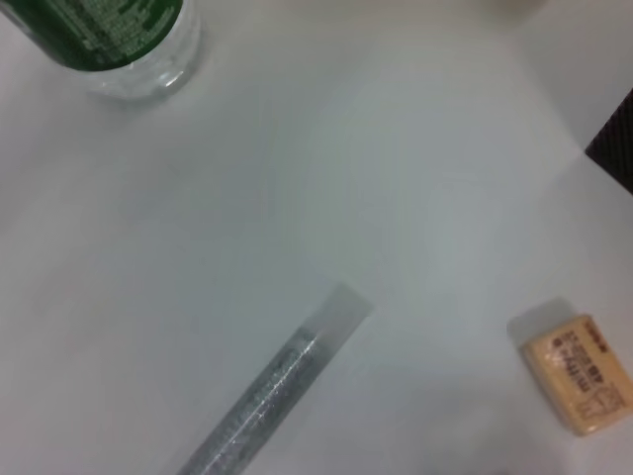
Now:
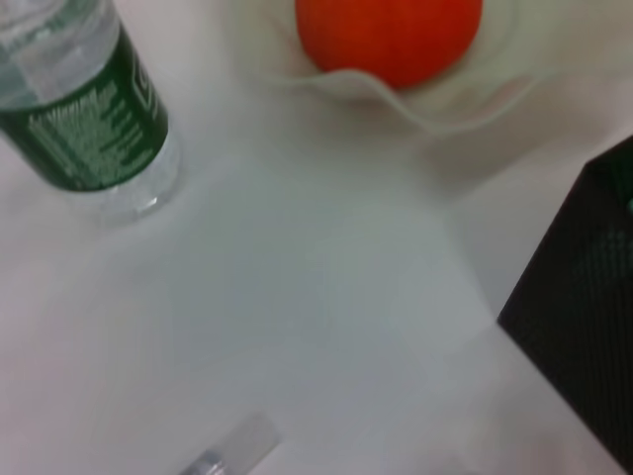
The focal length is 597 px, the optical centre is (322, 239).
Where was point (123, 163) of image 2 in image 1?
[146, 27]
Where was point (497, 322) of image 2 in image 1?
[586, 152]
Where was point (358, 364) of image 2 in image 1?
[440, 220]
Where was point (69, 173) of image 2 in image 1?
[88, 46]
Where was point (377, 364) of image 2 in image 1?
[460, 217]
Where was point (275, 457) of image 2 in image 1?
[369, 325]
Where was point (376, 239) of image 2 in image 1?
[437, 83]
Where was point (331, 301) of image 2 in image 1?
[399, 158]
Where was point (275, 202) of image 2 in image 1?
[315, 57]
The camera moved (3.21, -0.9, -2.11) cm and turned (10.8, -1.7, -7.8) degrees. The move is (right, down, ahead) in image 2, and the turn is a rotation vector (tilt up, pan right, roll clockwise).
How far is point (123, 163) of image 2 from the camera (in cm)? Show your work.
Match in image 1: (146, 27)
Lens distortion: small
Without the rotation = (146, 27) rotated by (-10.8, 1.7, 7.8) degrees = (194, 129)
Shift in x = 194 - 123 = 71 px
Pixels from centre = 194 - 322 = -128 px
Depth = (focal length * move right - pixels from centre * move ahead) / shift = (597 * 3.21 - (-128) * (-2.11)) / 71 = (1916.37 - 270.08) / 71 = 1646.29 / 71 = 23.2 cm
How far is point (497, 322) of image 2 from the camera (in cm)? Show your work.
Match in image 1: (586, 152)
Lens distortion: small
Without the rotation = (586, 152) rotated by (-10.8, 1.7, 7.8) degrees = (608, 303)
Shift in x = 608 - 497 = 111 px
Pixels from centre = 608 - 322 = 286 px
Depth = (focal length * move right - pixels from centre * move ahead) / shift = (597 * 3.21 - 286 * (-2.11)) / 111 = (1916.37 - (-603.46)) / 111 = 2519.83 / 111 = 22.7 cm
